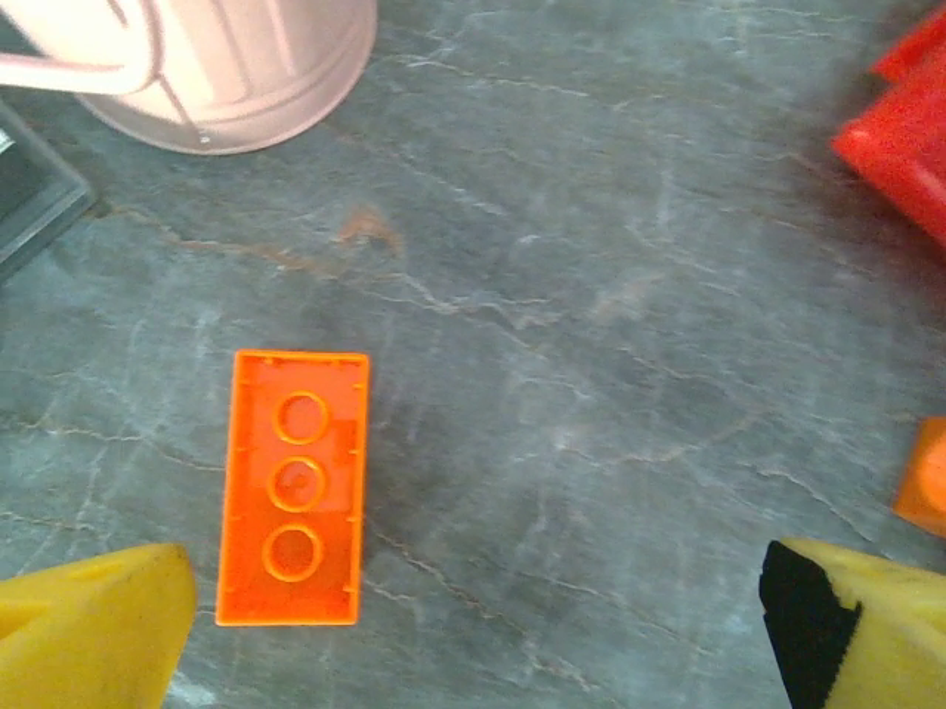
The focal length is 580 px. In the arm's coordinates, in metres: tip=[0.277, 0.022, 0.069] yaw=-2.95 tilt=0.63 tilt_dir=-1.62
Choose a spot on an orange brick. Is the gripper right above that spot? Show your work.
Orange brick: pixel (921, 501)
Going straight down, the gripper lands at: (436, 522)
Offset right in the picture ≈ 0.140 m
Offset up in the picture ≈ 0.002 m
Picture right, in the arm's axes = (cos(yaw), sin(yaw)) = (cos(-2.95), sin(-2.95)) = (-0.982, -0.190)
Picture up, in the arm's axes = (-sin(yaw), cos(yaw)) = (0.190, -0.982)
Move = offset right × picture right + offset up × picture up = 0.140 × (-0.982, -0.190) + 0.002 × (0.190, -0.982) = (-0.137, -0.029) m
Target = tip + move = (0.277, 0.022) + (-0.137, -0.029) = (0.140, -0.007) m
Distance to move = √((-0.137)² + (-0.029)²) = 0.140 m
Lined up (within 0.02 m)? 0.140 ≥ 0.02, so no
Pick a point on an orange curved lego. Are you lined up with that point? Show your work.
Orange curved lego: pixel (293, 498)
Going straight down, the gripper lands at: (436, 522)
Offset right in the picture ≈ -0.036 m
Offset up in the picture ≈ 0.008 m
Picture right, in the arm's axes = (cos(yaw), sin(yaw)) = (cos(-2.95), sin(-2.95)) = (-0.982, -0.190)
Picture up, in the arm's axes = (-sin(yaw), cos(yaw)) = (0.190, -0.982)
Move = offset right × picture right + offset up × picture up = -0.036 × (-0.982, -0.190) + 0.008 × (0.190, -0.982) = (0.037, -0.001) m
Target = tip + move = (0.277, 0.022) + (0.037, -0.001) = (0.314, 0.021) m
Distance to move = √(0.037² + (-0.001)²) = 0.037 m
Lined up (within 0.02 m)? 0.037 ≥ 0.02, so no
